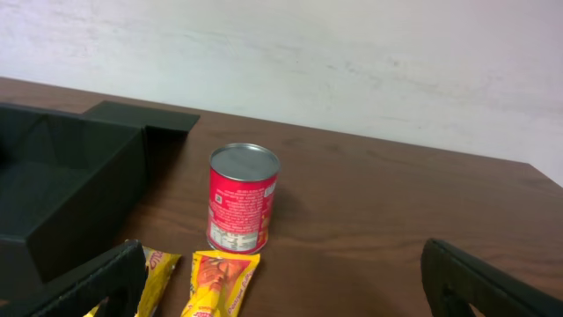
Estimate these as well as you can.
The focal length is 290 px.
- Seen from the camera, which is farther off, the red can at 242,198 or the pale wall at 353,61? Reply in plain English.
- The pale wall, it's more distant.
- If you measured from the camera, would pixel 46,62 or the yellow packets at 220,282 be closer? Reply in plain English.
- the yellow packets at 220,282
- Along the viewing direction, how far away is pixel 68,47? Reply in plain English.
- Depth: 59.5 centimetres.
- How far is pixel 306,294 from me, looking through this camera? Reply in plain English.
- 27.7 centimetres, roughly.
